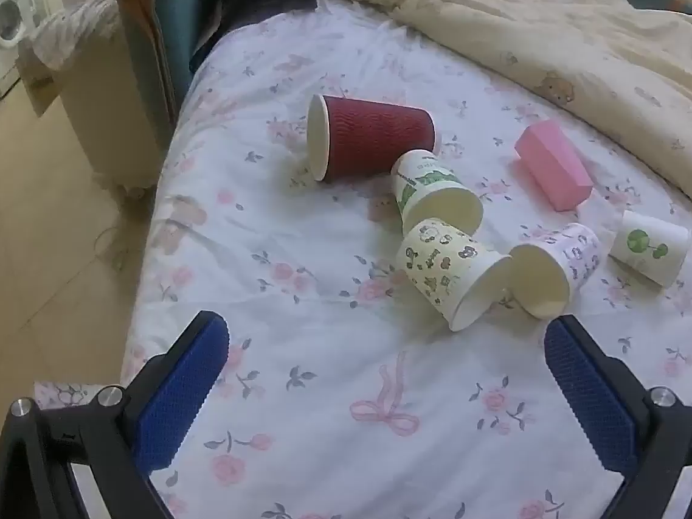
In this picture, how far from the camera is the red cup at pixel (351, 135)?
[A] 8 inches
[B] 13 inches

B

How far from the red cup at pixel (351, 135) is the cartoon-print cup at pixel (462, 275)?
[A] 2 inches
[B] 7 inches
[C] 1 inch
[D] 3 inches

B

is the cartoon-print cup at pixel (462, 275) over 1.3 inches wide
[A] Yes
[B] No

A

